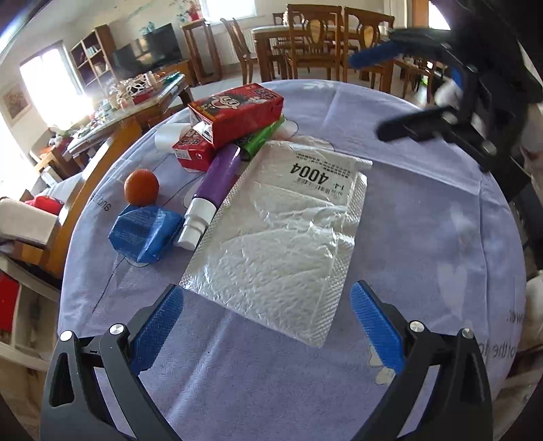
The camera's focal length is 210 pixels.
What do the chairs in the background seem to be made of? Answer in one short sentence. They seem to be made of wood.
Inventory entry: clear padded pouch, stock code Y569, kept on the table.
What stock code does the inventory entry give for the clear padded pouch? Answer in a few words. Stock code Y569
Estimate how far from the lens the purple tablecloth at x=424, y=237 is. About 12.0 centimetres.
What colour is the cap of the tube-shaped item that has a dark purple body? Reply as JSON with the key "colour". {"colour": "white"}
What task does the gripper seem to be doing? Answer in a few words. Reaching for items on a table
